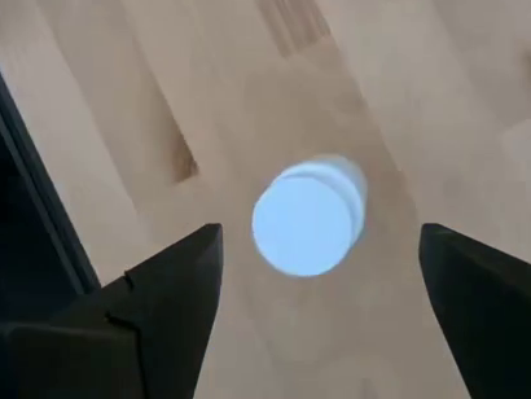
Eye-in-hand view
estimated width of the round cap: 3 centimeters
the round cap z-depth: 14 centimeters
